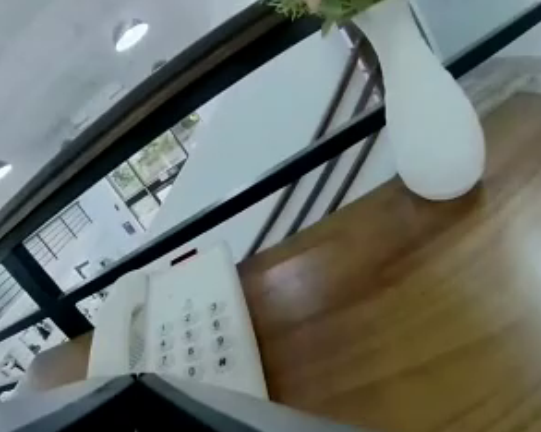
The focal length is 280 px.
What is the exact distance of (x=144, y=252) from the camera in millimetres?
570

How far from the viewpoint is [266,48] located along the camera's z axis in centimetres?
49.3

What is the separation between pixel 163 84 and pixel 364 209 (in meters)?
0.40

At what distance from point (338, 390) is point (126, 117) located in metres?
0.52

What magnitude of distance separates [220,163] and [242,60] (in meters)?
1.54

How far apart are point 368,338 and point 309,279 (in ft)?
0.42

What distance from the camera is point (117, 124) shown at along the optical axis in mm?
455

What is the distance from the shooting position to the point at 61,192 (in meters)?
0.47

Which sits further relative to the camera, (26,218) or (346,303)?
(26,218)

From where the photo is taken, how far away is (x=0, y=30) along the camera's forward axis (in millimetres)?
2349

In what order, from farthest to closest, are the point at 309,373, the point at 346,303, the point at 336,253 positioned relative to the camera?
the point at 336,253 → the point at 346,303 → the point at 309,373

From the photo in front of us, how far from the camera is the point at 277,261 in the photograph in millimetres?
467

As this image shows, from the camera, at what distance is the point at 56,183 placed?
451 millimetres

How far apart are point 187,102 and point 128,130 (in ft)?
0.40

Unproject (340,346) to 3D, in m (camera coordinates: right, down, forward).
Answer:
(0.078, 0.127, 0.286)

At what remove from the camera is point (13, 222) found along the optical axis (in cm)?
44.0

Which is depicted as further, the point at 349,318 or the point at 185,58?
the point at 185,58

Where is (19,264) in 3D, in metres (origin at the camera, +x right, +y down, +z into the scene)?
(-0.582, 0.113, 0.471)

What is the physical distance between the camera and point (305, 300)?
36.4cm

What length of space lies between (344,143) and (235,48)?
0.850ft

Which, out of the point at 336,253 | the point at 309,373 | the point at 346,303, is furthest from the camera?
the point at 336,253

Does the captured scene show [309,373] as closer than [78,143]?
Yes

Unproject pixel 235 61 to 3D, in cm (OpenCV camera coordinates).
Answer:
(-4.5, -27.5, 48.4)
